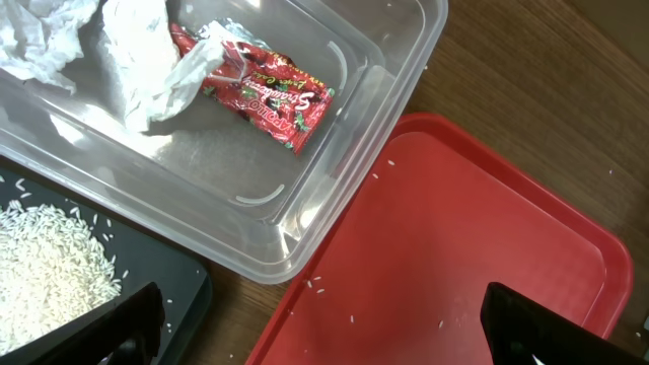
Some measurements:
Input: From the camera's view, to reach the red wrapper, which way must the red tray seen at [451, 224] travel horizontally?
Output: left
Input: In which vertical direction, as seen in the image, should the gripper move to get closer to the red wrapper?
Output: up
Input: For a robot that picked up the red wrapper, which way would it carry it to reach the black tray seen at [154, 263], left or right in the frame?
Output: left
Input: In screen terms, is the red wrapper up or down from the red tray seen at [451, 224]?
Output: up
